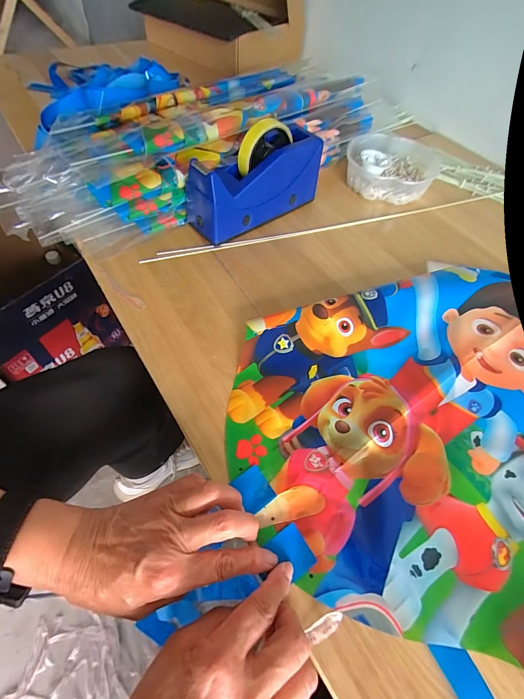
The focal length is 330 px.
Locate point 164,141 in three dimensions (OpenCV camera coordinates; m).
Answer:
(-0.126, -0.269, 0.430)

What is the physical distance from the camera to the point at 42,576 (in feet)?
0.740

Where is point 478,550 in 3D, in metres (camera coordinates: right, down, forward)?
(0.182, 0.169, 0.280)

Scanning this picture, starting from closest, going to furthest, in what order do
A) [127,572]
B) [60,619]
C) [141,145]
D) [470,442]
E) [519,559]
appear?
1. [127,572]
2. [519,559]
3. [470,442]
4. [141,145]
5. [60,619]

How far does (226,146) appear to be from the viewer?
0.479 m

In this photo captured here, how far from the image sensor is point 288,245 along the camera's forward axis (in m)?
0.485

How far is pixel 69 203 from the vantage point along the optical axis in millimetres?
448

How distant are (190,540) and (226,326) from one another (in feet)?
0.741

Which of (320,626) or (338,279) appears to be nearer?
(320,626)

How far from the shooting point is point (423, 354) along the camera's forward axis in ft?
1.289

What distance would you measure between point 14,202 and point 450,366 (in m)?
0.601

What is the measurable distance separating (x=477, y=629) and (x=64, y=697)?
692 millimetres

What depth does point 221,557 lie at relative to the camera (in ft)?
0.799

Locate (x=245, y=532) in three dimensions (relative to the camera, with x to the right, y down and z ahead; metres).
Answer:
(-0.013, 0.137, 0.248)

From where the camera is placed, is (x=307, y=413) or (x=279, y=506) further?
(x=307, y=413)

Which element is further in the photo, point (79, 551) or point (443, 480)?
point (443, 480)

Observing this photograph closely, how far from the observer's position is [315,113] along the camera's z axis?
55.8 centimetres

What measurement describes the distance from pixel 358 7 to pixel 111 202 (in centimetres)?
80.2

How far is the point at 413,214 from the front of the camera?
1.805 feet

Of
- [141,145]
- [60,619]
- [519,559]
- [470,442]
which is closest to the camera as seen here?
[519,559]

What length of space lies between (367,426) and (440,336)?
164 mm

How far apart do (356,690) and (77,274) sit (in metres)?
0.769

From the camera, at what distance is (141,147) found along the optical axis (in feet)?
1.379
